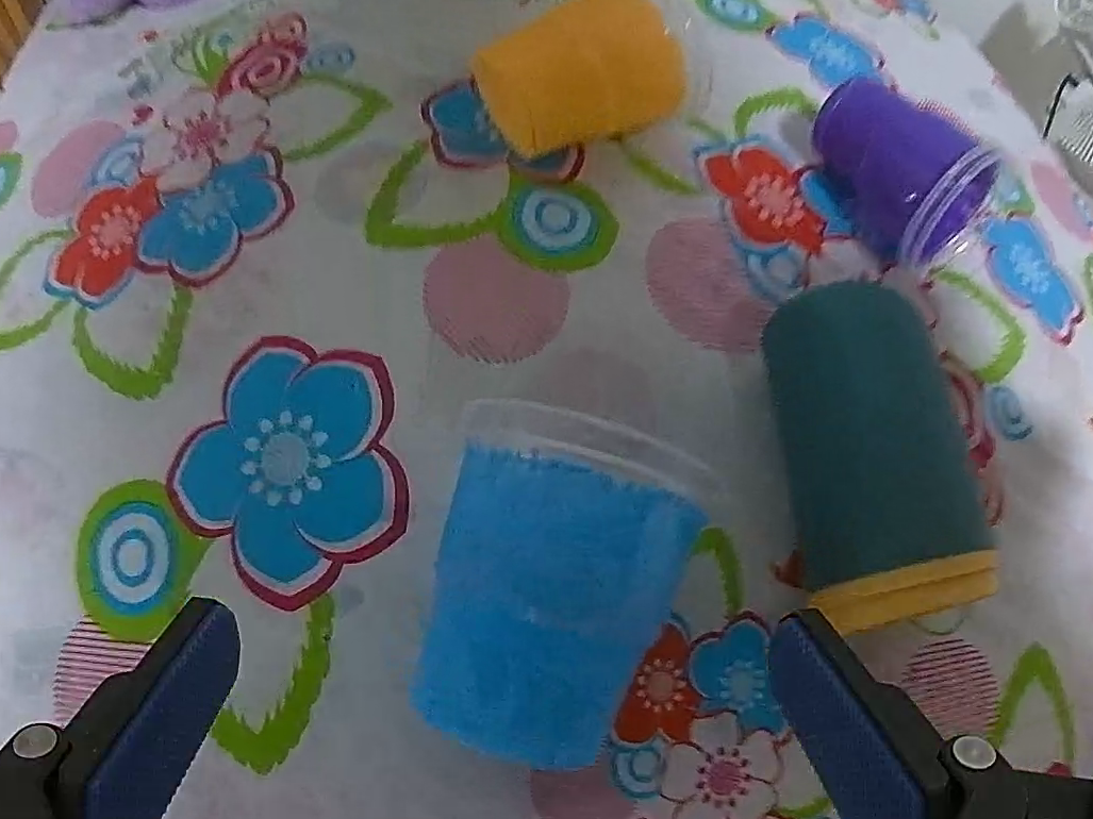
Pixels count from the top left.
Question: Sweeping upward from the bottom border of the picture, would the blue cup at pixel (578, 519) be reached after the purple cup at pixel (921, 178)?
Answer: no

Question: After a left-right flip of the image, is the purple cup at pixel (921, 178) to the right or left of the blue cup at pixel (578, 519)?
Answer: left

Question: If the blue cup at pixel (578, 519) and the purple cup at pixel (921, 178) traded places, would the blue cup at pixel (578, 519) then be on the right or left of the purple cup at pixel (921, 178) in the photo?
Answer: right

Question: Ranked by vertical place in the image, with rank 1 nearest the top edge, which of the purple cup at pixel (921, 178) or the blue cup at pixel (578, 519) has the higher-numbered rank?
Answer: the blue cup

